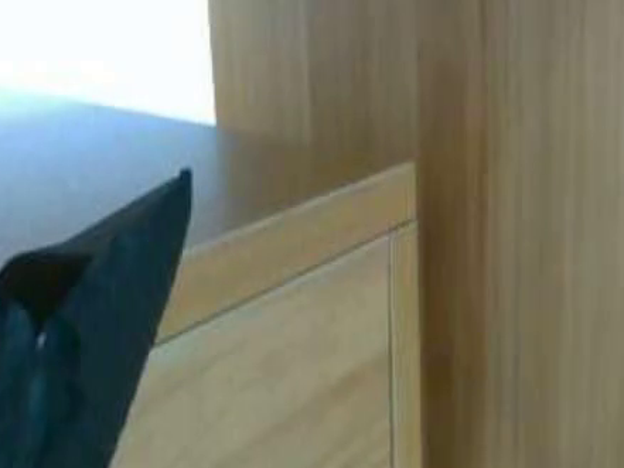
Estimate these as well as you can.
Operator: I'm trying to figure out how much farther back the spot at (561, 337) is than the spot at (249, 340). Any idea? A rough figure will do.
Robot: ~138 mm.
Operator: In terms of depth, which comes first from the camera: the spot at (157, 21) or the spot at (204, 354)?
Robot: The spot at (204, 354).
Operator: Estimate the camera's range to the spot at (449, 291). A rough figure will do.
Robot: ~411 mm.
